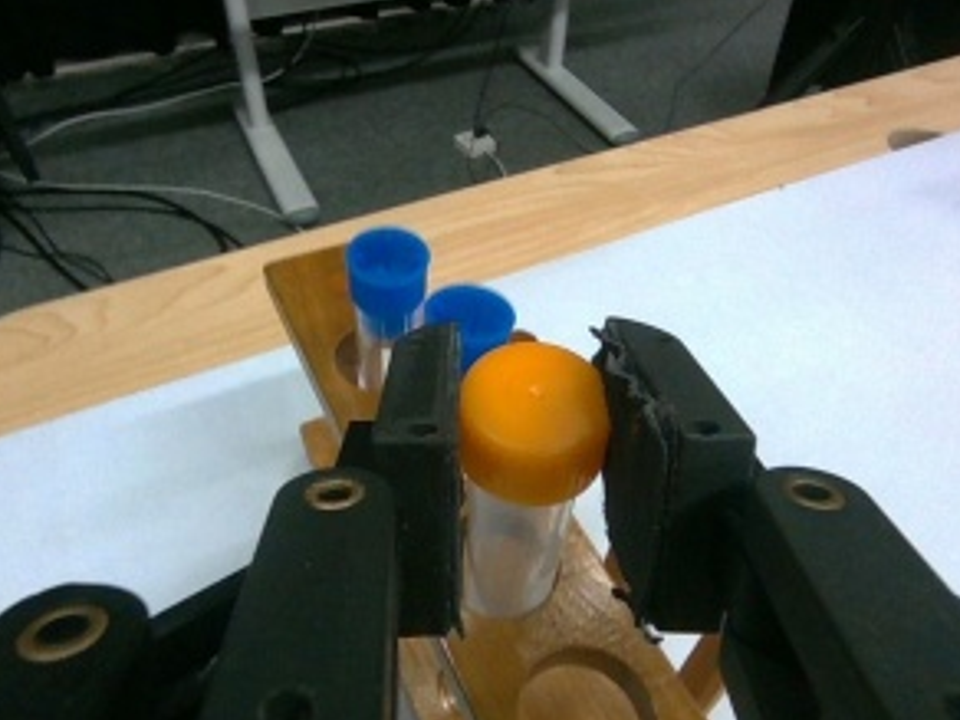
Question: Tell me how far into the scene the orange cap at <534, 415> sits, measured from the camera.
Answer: Roughly 92 mm.

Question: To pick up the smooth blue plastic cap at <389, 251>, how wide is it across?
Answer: Roughly 15 mm.

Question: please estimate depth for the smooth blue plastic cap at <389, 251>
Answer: Roughly 145 mm.

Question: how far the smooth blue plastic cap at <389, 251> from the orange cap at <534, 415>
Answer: Roughly 65 mm.

